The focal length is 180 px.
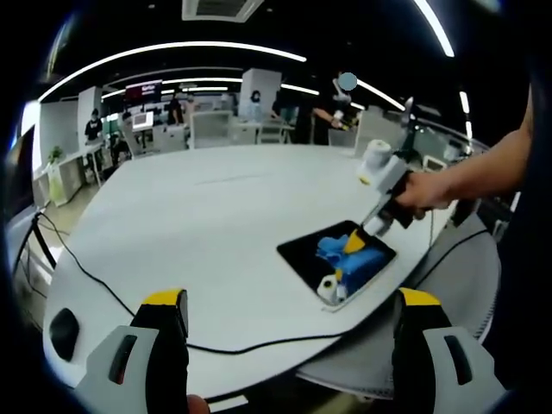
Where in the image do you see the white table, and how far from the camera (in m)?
(216, 216), 0.413 m

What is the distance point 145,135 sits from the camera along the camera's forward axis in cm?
210.6

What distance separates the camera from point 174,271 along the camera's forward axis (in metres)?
0.253

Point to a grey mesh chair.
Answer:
(469, 274)

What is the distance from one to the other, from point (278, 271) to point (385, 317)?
0.195 meters

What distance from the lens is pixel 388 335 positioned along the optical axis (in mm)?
188

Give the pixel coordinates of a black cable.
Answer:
(103,283)

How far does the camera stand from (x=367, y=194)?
641mm

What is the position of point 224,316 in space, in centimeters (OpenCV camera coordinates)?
(-8.2, 14.1, 20.5)

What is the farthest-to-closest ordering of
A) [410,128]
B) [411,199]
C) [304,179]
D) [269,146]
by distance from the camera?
[410,128] > [269,146] > [304,179] > [411,199]

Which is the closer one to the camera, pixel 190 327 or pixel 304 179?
pixel 190 327

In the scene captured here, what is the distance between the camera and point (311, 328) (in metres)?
0.206

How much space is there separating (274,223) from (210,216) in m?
0.154

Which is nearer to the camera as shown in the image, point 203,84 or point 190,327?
point 190,327

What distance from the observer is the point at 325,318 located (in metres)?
0.220

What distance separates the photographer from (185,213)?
404 mm

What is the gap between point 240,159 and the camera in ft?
2.832

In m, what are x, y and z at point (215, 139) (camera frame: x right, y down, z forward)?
(-0.761, -0.765, 1.751)

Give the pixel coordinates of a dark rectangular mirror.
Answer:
(302, 251)

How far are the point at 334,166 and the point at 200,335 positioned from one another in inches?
36.07

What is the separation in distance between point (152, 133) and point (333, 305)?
10.520 ft

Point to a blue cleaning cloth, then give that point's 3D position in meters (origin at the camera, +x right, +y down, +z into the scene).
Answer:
(349, 257), at (0.116, 0.085, 0.315)
